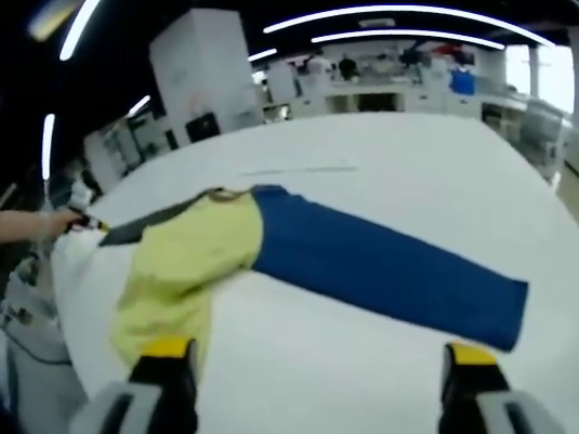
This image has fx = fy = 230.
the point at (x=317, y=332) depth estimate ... 183 millimeters
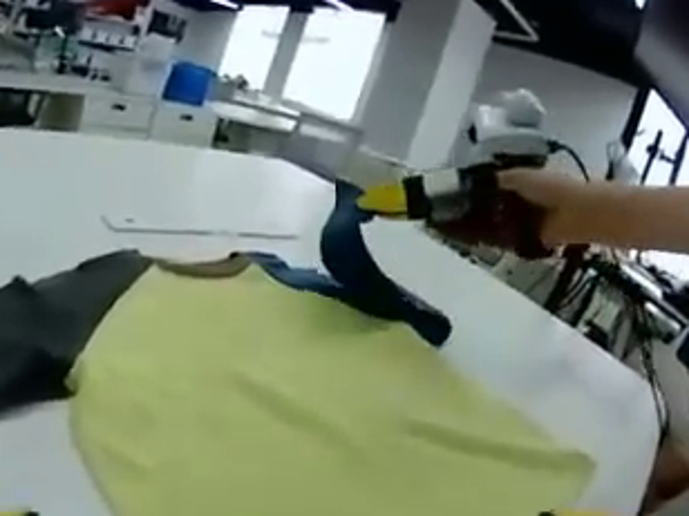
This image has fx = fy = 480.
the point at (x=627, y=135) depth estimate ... 970 millimeters
